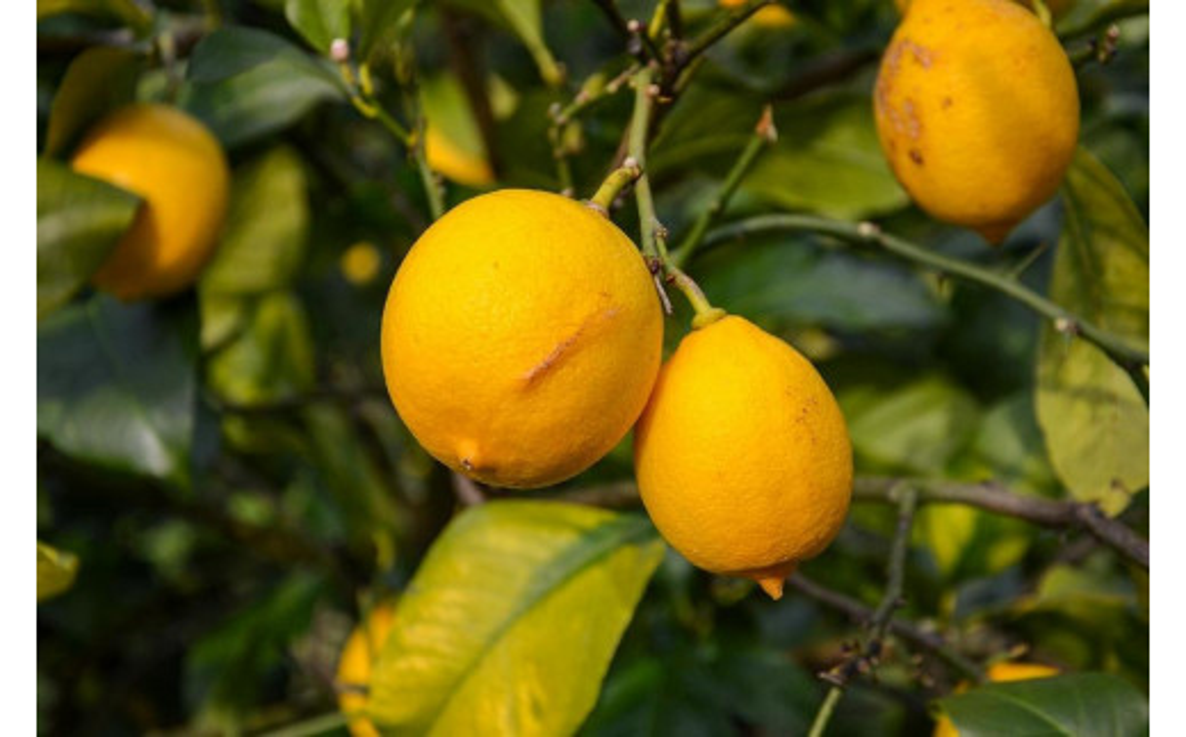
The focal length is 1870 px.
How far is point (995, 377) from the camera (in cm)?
66.3
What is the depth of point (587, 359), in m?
0.395
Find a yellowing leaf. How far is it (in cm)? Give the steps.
Position in the image: (1077, 366)
Edges: (1095, 160), (1095, 498)
Size in pixels = 498 − 160 = 338 px
Physical size ≈ 9.7 cm
Depth = focal length × physical size ÷ size in pixels = 1870 × 9.7 ÷ 338 = 53.7 cm
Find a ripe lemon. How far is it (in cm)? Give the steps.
Position in the image: (521, 338)
Edges: (496, 484), (546, 192)
Size in pixels = √((546 − 496)² + (484 − 192)²) = 296 px
Physical size ≈ 6.3 cm
Depth = focal length × physical size ÷ size in pixels = 1870 × 6.3 ÷ 296 = 39.8 cm
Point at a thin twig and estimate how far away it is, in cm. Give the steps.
Position in the image: (945, 265)
Edges: (717, 229), (1146, 352)
Size in pixels = √((1146 − 717)² + (352 − 229)²) = 446 px
Physical size ≈ 11.7 cm
Depth = focal length × physical size ÷ size in pixels = 1870 × 11.7 ÷ 446 = 49.1 cm
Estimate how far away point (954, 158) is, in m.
0.463
